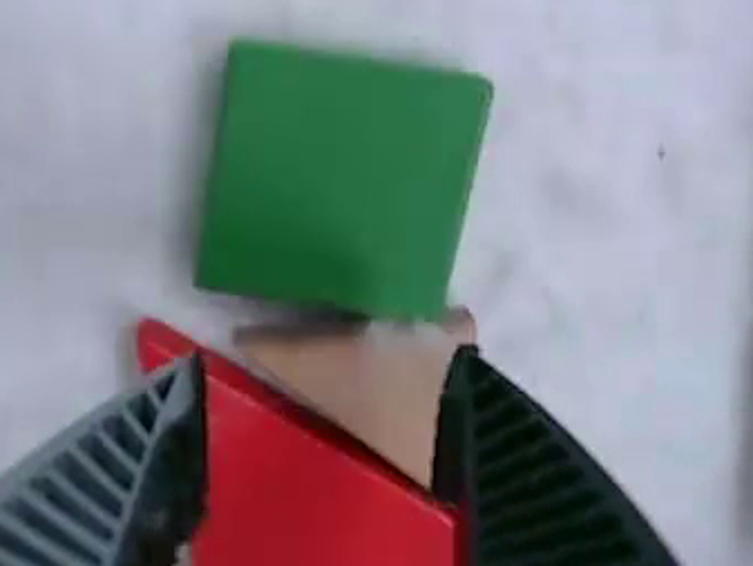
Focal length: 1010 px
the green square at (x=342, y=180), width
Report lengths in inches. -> In reality, the green square at (x=342, y=180) is 1.4 in wide.
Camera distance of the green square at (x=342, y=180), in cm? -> The green square at (x=342, y=180) is at a depth of 13.4 cm.
